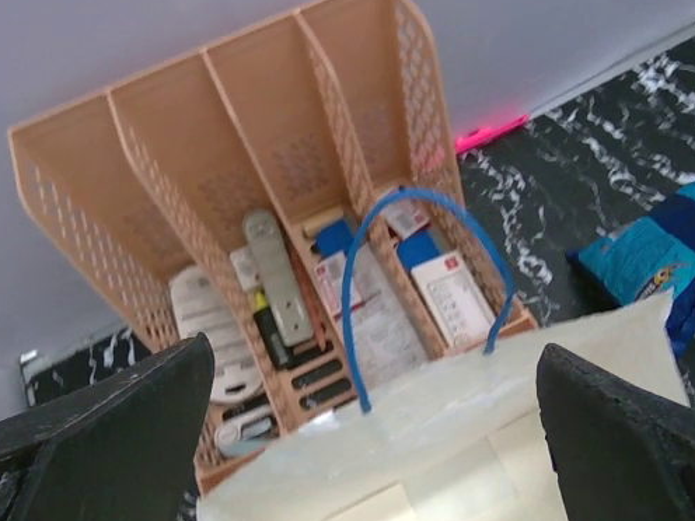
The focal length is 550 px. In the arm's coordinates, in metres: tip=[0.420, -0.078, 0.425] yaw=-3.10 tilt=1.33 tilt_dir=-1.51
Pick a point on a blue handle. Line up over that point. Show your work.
Blue handle: at (352, 356)
Going straight down, the gripper lands at: (418, 498)
Gap right in the image ≈ -0.022 m
Gap up in the image ≈ 0.042 m
Image right, in the arm's axes = (cos(yaw), sin(yaw)) = (cos(-3.10), sin(-3.10)) = (-0.999, -0.042)
Image up, in the arm's axes = (-sin(yaw), cos(yaw)) = (0.042, -0.999)
Move = gap right × image right + gap up × image up = -0.022 × (-0.999, -0.042) + 0.042 × (0.042, -0.999) = (0.024, -0.041) m
New position = tip + move = (0.420, -0.078) + (0.024, -0.041) = (0.444, -0.119) m
Distance to move = √(0.024² + (-0.041)²) = 0.048 m
Lined up to begin with (within 0.02 m)? 0.048 ≥ 0.02, so no
